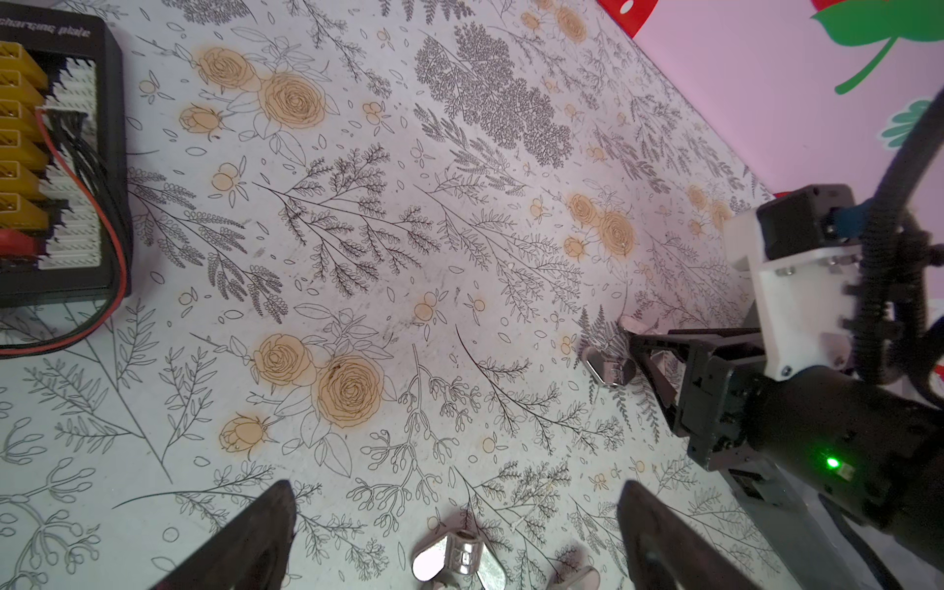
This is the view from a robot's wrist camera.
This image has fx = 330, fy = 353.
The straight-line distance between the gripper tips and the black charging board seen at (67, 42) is 277 mm.
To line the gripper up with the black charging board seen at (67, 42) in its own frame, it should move 196 mm to the left and 127 mm up.
